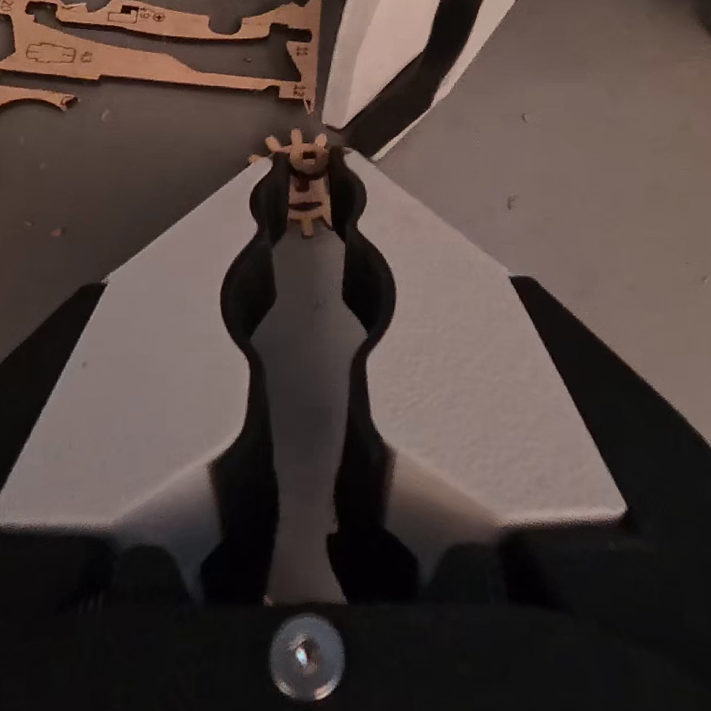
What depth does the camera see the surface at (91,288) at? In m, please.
~0.093 m
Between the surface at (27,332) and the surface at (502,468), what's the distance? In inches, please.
~4.8 in
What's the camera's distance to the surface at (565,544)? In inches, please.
~2.7 in
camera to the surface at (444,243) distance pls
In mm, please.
~103 mm
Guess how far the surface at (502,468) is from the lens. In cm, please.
~7.4 cm
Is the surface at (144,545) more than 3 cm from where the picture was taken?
yes
